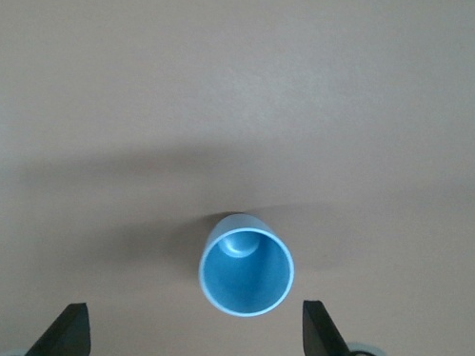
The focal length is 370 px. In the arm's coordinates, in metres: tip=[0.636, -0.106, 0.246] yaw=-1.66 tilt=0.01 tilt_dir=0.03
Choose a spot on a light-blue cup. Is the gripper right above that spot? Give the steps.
Light-blue cup: at (247, 267)
Spot straight below the gripper: (208, 205)
Gap right in the picture ≈ 0.040 m
Gap up in the picture ≈ -0.064 m
Picture right, in the arm's axes = (cos(yaw), sin(yaw)) = (cos(-1.66), sin(-1.66)) = (-0.089, -0.996)
Picture up, in the arm's axes = (-sin(yaw), cos(yaw)) = (0.996, -0.089)
Move = gap right × picture right + gap up × picture up = 0.040 × (-0.089, -0.996) + (-0.064) × (0.996, -0.089) = (-0.067, -0.034) m
Target = tip + move = (0.636, -0.106) + (-0.067, -0.034) = (0.569, -0.140) m
Length of the move = √((-0.067)² + (-0.034)²) = 0.075 m
Lined up (within 0.02 m)? 0.075 ≥ 0.02, so no
